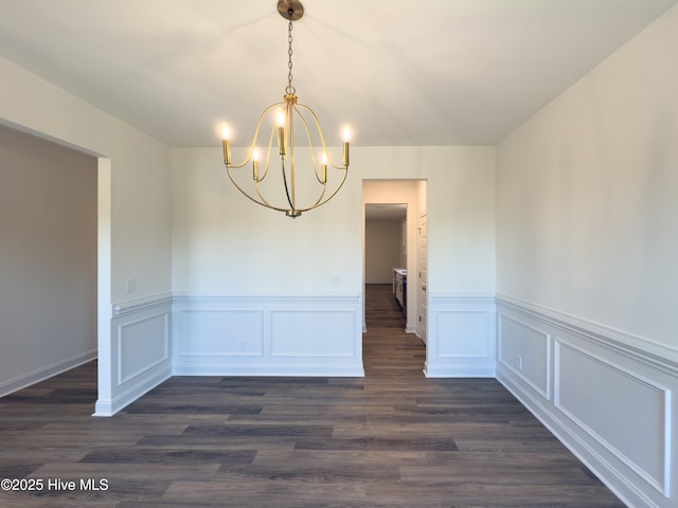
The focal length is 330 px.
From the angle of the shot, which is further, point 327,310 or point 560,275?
point 327,310

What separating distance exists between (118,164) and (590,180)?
142 inches

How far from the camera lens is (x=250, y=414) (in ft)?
8.95

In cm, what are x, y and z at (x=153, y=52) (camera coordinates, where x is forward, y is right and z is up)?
(186, -106, 115)

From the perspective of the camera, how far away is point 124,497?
71.6 inches

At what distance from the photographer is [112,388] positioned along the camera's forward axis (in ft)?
9.02

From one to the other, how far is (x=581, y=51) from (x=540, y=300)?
1744mm

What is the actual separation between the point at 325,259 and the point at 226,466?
80.7 inches

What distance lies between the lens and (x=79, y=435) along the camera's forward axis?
2412 millimetres

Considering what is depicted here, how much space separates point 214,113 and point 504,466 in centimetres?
331

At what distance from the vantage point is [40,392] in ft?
10.3

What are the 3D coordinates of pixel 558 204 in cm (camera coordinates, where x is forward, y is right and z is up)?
(241, 162, 36)

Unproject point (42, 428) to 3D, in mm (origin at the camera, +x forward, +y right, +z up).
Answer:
(2500, -2264, -1333)

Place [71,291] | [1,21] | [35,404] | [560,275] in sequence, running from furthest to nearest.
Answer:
[71,291], [35,404], [560,275], [1,21]

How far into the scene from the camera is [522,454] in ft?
7.17

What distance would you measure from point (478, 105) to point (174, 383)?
3828 mm

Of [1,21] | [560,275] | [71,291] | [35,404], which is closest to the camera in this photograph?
[1,21]

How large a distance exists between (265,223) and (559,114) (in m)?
2.77

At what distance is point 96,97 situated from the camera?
245 cm

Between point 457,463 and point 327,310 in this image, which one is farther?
point 327,310

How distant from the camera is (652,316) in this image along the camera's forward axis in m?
1.64

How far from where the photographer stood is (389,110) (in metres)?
2.62

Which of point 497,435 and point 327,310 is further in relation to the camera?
point 327,310
